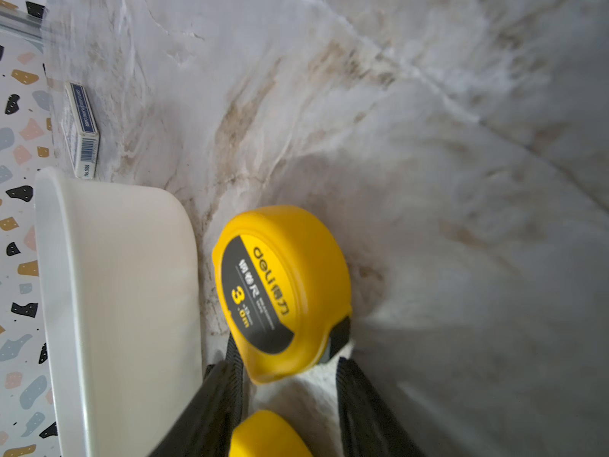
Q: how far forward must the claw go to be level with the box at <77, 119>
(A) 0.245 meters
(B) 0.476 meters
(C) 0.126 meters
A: (A) 0.245 meters
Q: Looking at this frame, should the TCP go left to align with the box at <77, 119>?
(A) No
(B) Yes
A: (B) Yes
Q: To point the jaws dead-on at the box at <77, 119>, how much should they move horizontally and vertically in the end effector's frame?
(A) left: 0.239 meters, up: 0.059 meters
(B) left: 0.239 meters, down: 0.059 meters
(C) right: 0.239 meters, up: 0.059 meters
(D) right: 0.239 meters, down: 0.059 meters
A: (A) left: 0.239 meters, up: 0.059 meters
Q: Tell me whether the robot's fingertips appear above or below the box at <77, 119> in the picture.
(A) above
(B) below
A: (B) below
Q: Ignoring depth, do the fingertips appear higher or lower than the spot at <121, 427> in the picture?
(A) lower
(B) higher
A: (B) higher
